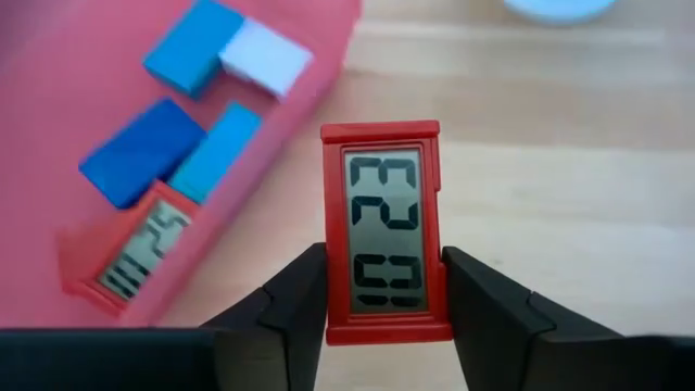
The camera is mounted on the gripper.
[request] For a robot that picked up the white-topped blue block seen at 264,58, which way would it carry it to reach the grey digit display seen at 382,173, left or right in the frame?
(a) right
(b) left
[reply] a
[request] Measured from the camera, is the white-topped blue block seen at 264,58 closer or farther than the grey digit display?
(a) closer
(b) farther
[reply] b
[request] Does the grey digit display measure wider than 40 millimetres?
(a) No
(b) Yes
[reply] a
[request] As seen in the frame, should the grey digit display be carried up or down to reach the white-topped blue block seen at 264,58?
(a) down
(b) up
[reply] b
